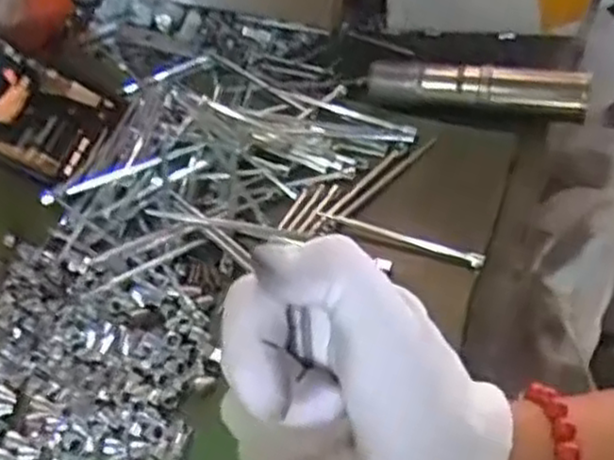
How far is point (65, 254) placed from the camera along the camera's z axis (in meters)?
0.38

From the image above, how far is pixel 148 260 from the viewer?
373 mm

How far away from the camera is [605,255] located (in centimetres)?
62.5

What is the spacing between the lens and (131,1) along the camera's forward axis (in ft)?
1.65

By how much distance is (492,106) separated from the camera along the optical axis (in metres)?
0.42

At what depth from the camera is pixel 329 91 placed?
439 millimetres

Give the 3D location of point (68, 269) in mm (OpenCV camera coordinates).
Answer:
(-121, 20, 377)

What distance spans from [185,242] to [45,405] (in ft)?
0.33

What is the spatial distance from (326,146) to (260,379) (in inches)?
7.64

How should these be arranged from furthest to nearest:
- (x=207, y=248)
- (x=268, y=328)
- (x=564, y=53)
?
(x=564, y=53), (x=207, y=248), (x=268, y=328)

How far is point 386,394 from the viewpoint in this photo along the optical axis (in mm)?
254

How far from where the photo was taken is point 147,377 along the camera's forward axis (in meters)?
0.34

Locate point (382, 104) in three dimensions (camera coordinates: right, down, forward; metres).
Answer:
(0.044, -0.073, 0.435)

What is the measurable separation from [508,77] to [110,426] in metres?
0.28

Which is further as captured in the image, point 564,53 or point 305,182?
point 564,53

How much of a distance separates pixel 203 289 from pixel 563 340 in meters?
0.37

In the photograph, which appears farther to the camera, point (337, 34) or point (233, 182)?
point (337, 34)

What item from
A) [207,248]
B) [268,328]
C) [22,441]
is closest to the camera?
[268,328]

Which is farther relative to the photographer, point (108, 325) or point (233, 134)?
point (233, 134)

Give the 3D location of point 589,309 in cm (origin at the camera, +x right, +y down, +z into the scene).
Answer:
(24.4, 6.9, 64.7)

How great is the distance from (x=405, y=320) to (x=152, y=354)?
14.0 centimetres

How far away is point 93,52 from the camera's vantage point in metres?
0.51

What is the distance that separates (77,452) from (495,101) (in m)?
0.28
